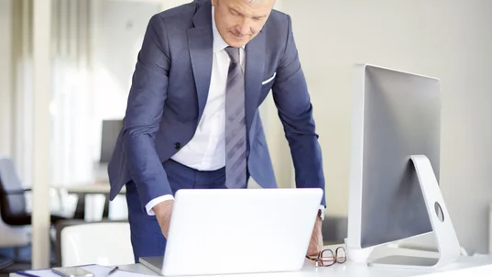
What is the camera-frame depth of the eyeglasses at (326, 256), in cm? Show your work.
Edge pixels: (307, 258), (345, 249)
Physical size across the line of sight ≈ 10.3 cm
Size in the image = √((345 - 307)² + (258 - 249)²) = 39 px
Focal length ≈ 1140 px
Distance from the camera = focal length · physical size / size in the image = 1140 · 10.3 / 39 = 301.1 cm
